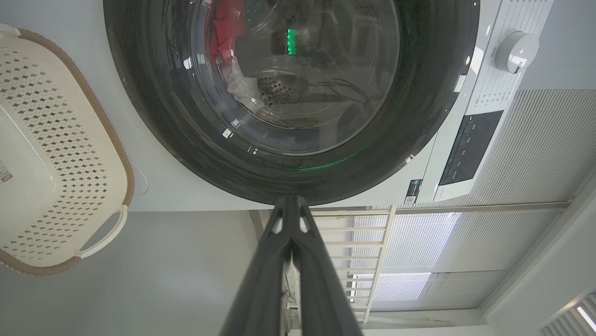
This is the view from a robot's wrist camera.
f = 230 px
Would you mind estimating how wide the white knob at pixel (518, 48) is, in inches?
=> Close to 2.0 inches.
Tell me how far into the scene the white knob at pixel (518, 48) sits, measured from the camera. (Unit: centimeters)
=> Depth: 30.1 centimeters.
